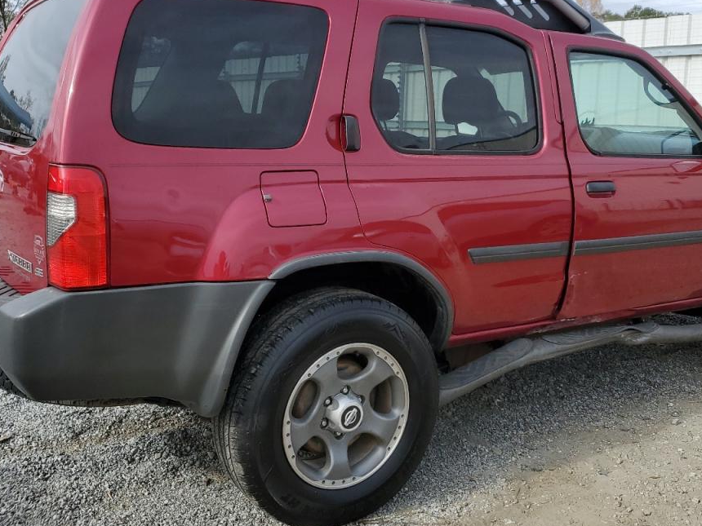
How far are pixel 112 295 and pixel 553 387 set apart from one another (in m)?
2.62

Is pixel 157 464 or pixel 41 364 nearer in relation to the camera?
pixel 41 364

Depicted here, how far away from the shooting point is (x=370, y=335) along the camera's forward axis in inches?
117

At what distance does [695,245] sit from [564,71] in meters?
1.13

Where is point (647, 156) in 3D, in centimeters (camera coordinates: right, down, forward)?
(138, -50, 382)

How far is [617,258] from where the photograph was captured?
3.73 meters

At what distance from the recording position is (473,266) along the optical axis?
10.8 ft

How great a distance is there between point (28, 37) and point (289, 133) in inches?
46.5

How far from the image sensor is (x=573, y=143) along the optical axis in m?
3.58

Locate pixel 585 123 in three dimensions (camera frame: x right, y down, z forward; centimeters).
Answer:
(104, -62, 366)

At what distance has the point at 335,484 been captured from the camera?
9.96 feet

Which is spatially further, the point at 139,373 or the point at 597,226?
the point at 597,226

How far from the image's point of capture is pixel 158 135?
2672 mm

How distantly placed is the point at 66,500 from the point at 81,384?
79 centimetres

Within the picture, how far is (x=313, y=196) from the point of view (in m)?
2.87

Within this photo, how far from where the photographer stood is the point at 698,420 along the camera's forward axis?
3979mm

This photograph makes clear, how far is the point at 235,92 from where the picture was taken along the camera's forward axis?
2829 mm

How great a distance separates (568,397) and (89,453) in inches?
91.7

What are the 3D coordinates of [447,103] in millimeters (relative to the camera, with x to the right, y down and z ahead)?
(385, -637, 3309)

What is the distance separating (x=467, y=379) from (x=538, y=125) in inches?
43.8

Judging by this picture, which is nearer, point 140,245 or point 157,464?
point 140,245
